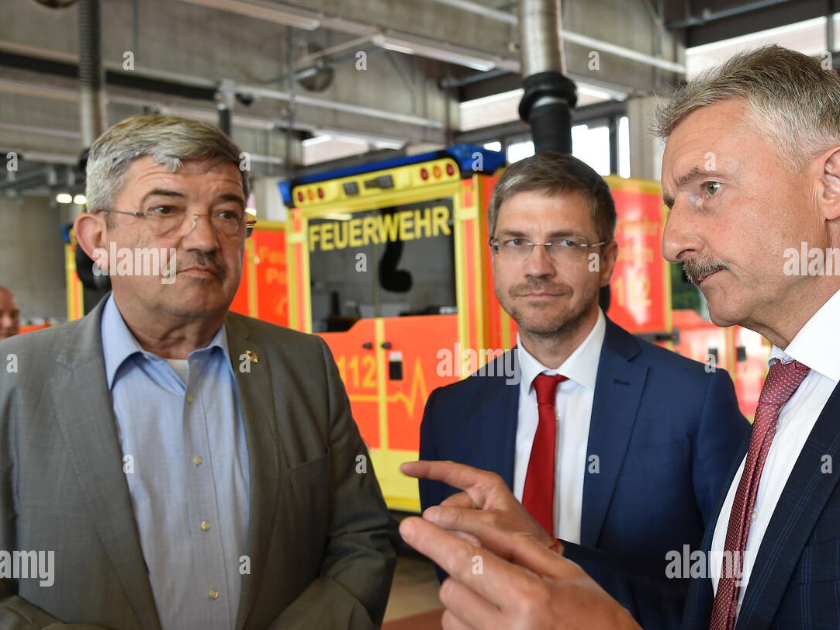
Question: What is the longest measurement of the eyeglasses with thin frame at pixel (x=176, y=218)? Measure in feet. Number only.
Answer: 0.6

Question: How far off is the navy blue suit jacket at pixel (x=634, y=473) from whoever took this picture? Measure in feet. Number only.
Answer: 5.0

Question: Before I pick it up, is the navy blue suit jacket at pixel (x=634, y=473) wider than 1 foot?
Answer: yes

